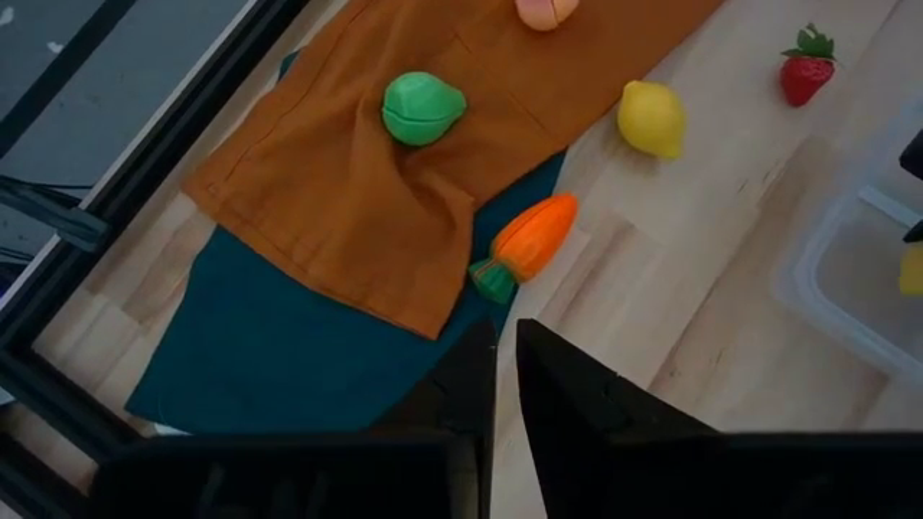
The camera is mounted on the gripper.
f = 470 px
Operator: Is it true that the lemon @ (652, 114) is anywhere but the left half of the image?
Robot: yes
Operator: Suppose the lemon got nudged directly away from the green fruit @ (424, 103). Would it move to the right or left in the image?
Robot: right
